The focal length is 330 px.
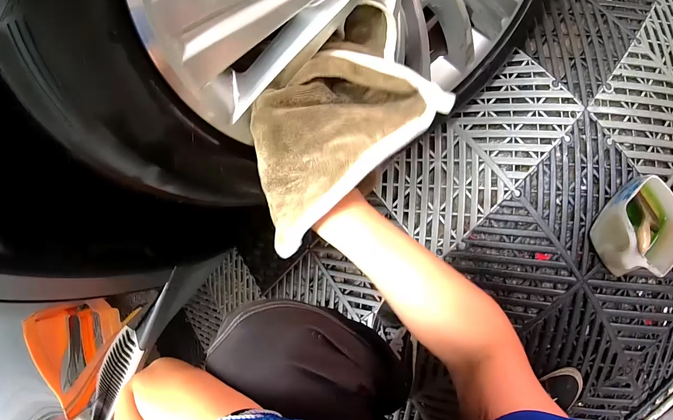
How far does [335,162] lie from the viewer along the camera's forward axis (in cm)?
25.9

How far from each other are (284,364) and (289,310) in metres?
0.050

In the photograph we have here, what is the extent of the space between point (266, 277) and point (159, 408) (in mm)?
620

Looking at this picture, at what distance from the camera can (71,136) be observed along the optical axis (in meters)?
0.154

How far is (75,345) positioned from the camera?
0.769 m

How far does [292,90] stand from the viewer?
0.807 ft

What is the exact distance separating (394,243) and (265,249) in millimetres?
556

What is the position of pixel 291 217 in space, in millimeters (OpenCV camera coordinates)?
(-39, 6, 287)

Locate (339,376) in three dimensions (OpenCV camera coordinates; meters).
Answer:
(0.006, 0.132, 0.240)

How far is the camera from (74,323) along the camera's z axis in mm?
826

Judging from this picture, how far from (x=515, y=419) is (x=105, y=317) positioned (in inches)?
42.20

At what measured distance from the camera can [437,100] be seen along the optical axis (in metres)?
0.269

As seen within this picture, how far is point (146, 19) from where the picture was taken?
13.7cm

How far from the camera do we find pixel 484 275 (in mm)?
543

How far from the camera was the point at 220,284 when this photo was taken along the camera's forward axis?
88.8 centimetres

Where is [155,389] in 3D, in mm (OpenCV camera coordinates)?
(-140, 144, 203)
